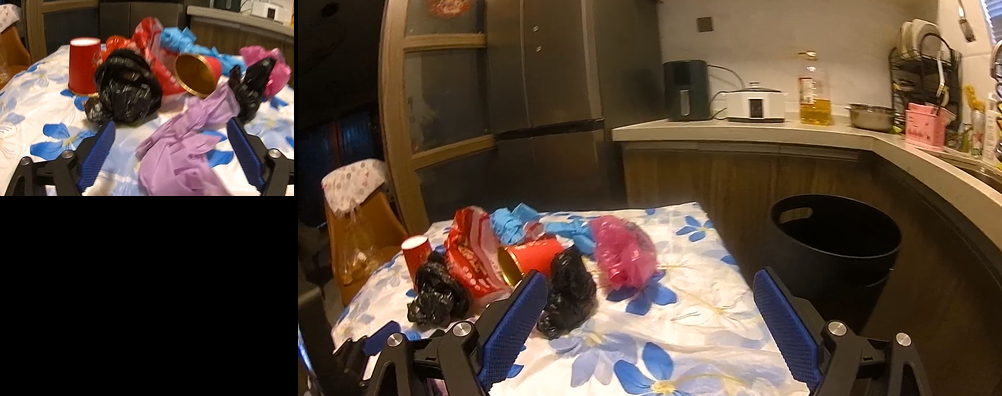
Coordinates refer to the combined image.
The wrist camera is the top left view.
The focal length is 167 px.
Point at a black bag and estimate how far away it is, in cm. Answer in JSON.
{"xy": [124, 91], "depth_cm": 18.9}
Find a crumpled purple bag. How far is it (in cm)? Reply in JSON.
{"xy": [181, 160], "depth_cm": 12.8}
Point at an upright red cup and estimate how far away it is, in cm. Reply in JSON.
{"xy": [83, 65], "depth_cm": 23.1}
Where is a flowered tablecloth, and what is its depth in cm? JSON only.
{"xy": [37, 121], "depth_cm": 16.7}
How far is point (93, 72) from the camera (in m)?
0.24
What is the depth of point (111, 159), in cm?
14.9
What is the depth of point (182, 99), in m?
0.28
